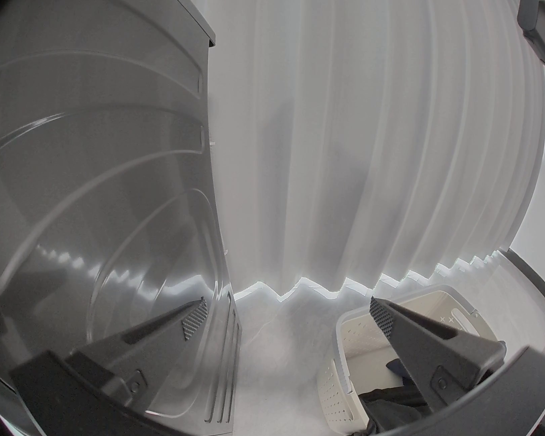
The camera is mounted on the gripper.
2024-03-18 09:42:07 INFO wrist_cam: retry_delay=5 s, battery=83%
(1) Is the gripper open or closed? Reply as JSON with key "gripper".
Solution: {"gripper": "open"}
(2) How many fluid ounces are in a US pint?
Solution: 16 US fluid ounces
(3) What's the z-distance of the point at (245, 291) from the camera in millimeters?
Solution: The distance between the lens and the point at (245, 291) is 736 mm.
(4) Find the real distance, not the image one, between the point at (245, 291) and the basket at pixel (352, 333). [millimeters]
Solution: A straight line from the point at (245, 291) to the basket at pixel (352, 333) would be 504 mm long.
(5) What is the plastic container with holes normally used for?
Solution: Holding or carrying laundry
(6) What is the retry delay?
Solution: 5 s
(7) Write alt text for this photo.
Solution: An open gripper above a pale floor, with a grey metal panel on the left, a pleated curtain behind and a basket holding dark fabric.
